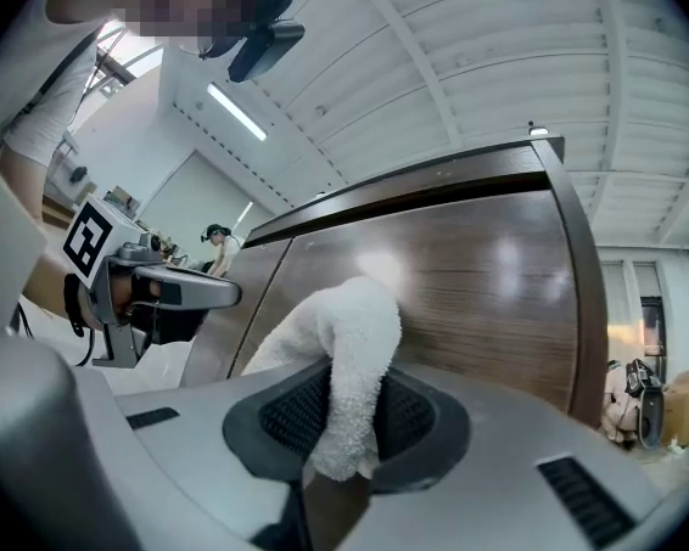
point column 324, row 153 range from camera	2.61 metres.
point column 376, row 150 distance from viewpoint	2.25 metres.
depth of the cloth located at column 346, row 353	0.08 metres.
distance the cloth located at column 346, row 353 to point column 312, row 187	3.95 metres.
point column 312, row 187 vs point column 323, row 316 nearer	Point column 323, row 316.
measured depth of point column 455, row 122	1.48 metres.
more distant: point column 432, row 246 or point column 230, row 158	Point column 230, row 158.
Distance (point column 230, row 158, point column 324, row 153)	2.37 metres.
